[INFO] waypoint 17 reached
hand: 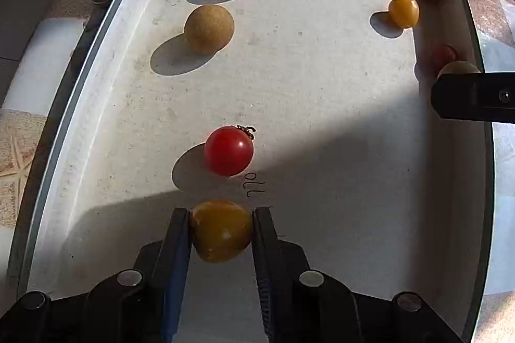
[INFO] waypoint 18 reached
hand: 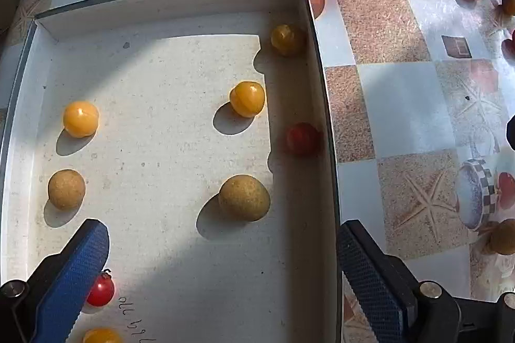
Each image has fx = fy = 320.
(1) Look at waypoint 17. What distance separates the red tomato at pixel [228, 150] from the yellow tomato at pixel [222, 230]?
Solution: Around 4.0 cm, point to point.
